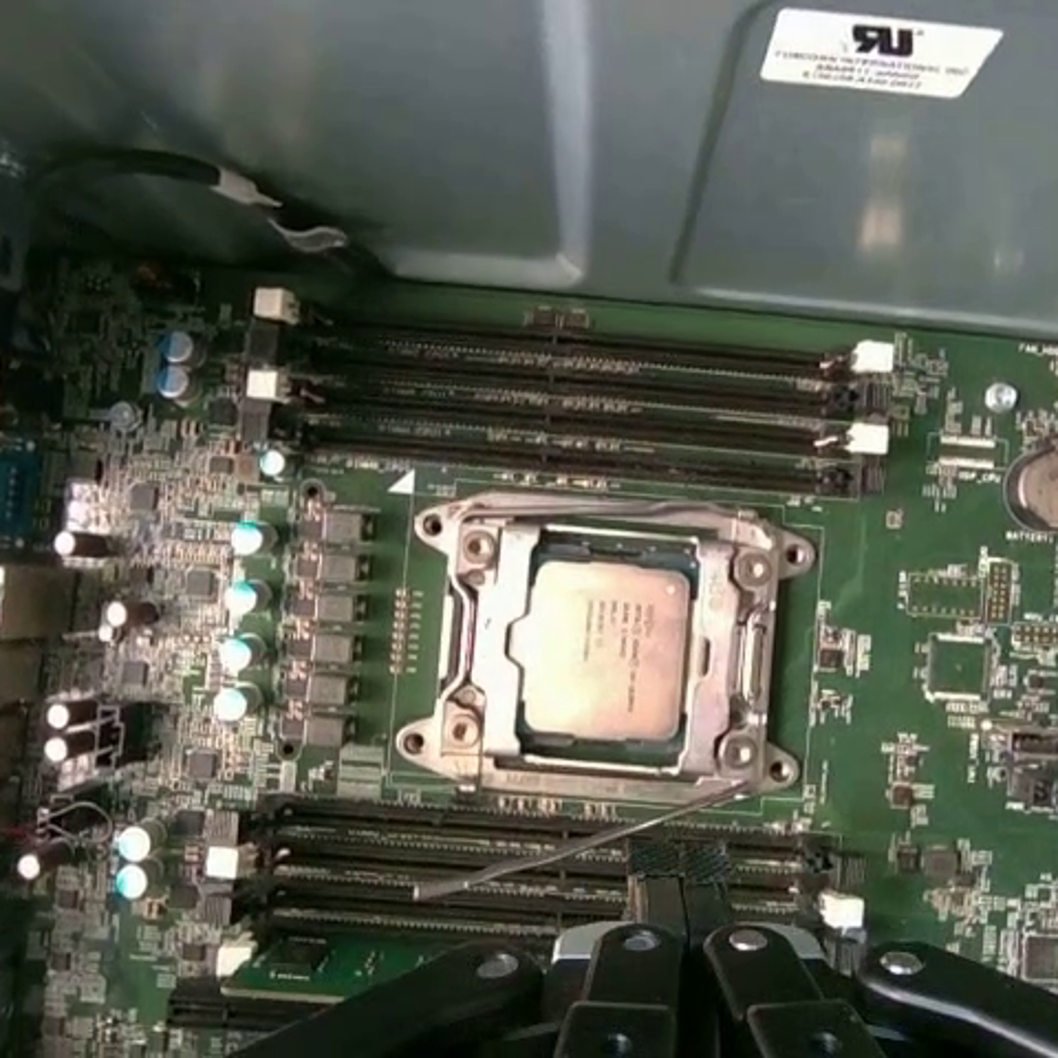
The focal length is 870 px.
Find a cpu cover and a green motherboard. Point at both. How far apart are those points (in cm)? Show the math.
Cpu cover: pixel (472, 640), depth ≈ 22.0 cm
Green motherboard: pixel (955, 682), depth ≈ 22.8 cm
Gap in the image plane ≈ 12.6 cm
Depth gap = 22.8 - 22.0 = 0.8 cm
Total distance = sqrt(gap in the image plane^2 + depth gap^2) = sqrt(12.6^2 + 0.8^2) = 12.6 cm
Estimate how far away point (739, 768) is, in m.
0.219
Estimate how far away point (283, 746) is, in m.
0.221
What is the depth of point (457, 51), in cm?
13.4
